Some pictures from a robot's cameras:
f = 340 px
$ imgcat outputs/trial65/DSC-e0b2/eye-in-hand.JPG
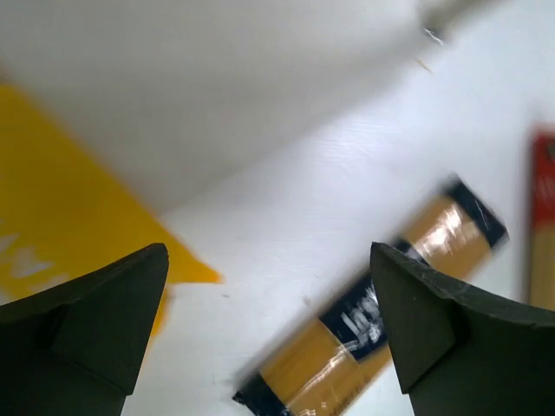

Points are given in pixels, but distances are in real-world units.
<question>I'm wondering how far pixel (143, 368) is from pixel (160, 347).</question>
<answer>0.020 m.</answer>
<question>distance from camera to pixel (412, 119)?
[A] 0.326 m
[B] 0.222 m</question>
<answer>[A] 0.326 m</answer>
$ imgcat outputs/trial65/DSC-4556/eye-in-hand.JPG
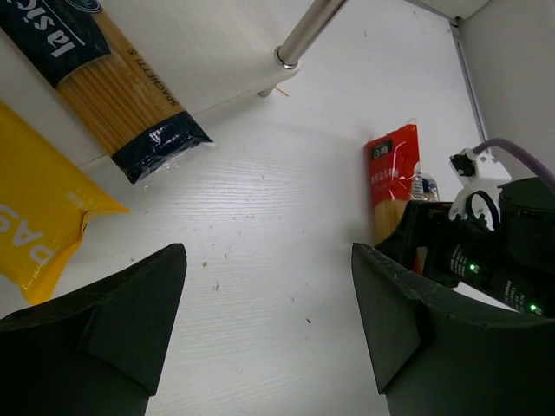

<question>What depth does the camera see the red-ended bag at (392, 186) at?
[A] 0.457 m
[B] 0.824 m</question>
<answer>[A] 0.457 m</answer>
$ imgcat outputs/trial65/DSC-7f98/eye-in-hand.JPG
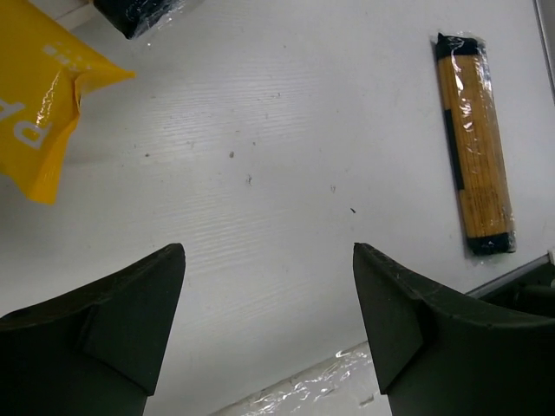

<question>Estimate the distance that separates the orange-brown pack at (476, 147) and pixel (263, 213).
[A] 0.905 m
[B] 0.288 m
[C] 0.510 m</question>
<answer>[B] 0.288 m</answer>
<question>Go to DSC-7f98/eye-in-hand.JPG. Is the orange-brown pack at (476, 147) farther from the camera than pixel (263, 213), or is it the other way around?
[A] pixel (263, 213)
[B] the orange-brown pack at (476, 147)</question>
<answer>[B] the orange-brown pack at (476, 147)</answer>
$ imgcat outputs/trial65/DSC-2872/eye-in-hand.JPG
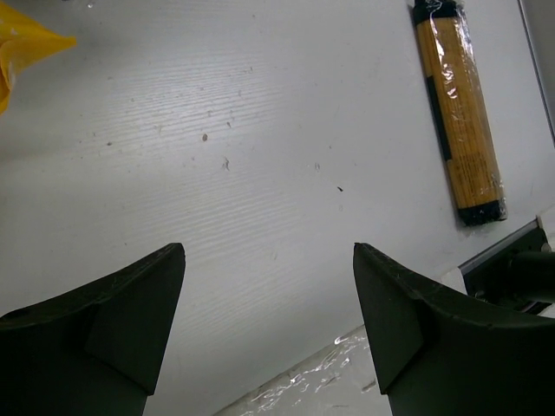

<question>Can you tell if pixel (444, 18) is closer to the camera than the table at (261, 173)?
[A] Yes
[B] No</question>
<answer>[B] No</answer>
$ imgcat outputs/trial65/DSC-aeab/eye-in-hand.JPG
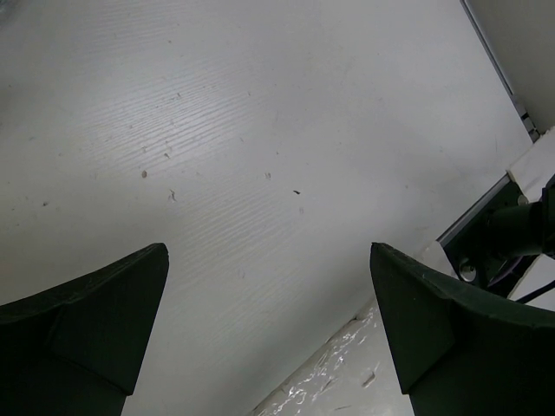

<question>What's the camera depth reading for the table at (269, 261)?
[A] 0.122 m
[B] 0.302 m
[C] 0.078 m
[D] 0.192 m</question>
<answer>[B] 0.302 m</answer>
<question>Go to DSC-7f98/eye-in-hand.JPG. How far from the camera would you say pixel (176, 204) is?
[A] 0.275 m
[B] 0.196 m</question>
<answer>[A] 0.275 m</answer>
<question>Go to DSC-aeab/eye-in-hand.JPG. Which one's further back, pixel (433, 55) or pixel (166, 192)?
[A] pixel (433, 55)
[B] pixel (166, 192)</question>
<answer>[A] pixel (433, 55)</answer>
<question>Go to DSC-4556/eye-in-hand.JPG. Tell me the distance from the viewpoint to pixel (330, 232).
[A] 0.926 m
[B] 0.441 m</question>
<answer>[B] 0.441 m</answer>
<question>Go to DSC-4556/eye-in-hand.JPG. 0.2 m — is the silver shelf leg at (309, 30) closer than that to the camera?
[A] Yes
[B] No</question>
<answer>[B] No</answer>
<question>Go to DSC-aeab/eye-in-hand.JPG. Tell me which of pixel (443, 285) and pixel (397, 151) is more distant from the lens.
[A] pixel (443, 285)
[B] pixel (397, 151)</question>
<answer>[B] pixel (397, 151)</answer>
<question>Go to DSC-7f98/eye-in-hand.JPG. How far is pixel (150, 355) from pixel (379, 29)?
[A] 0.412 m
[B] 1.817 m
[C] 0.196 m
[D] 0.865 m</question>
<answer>[A] 0.412 m</answer>
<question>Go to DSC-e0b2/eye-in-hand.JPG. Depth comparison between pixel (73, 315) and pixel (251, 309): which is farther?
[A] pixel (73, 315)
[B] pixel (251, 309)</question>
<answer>[B] pixel (251, 309)</answer>
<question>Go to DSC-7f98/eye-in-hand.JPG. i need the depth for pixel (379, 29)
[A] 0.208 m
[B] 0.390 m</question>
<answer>[B] 0.390 m</answer>
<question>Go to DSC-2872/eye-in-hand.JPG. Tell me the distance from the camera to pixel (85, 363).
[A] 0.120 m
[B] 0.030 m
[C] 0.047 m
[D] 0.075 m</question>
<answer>[D] 0.075 m</answer>
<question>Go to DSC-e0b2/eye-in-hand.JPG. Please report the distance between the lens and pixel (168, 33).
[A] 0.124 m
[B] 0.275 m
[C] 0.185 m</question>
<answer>[B] 0.275 m</answer>
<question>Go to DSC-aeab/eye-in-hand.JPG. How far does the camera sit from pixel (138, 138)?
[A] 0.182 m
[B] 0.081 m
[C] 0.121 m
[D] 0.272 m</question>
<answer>[D] 0.272 m</answer>
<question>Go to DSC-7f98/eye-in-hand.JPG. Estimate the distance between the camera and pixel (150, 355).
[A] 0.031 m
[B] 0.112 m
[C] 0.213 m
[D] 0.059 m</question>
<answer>[B] 0.112 m</answer>
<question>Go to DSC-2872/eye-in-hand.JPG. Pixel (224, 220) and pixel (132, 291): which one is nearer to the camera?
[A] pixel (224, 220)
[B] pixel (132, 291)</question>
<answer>[B] pixel (132, 291)</answer>
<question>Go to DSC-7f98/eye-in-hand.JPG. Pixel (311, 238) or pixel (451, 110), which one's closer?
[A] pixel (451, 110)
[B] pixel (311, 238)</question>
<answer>[B] pixel (311, 238)</answer>
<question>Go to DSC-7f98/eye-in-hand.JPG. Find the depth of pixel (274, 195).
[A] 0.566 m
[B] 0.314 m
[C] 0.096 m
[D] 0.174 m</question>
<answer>[B] 0.314 m</answer>
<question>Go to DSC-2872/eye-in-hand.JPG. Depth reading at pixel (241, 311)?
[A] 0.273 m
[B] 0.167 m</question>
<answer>[A] 0.273 m</answer>
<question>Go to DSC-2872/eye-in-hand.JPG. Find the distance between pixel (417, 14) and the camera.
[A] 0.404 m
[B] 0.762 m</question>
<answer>[A] 0.404 m</answer>
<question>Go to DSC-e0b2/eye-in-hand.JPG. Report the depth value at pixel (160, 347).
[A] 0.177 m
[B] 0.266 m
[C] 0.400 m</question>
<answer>[B] 0.266 m</answer>
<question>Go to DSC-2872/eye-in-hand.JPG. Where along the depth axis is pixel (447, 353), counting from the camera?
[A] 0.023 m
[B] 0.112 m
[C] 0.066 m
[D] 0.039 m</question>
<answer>[C] 0.066 m</answer>
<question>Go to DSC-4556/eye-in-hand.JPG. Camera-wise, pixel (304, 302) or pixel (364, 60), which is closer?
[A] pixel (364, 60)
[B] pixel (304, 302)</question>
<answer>[B] pixel (304, 302)</answer>
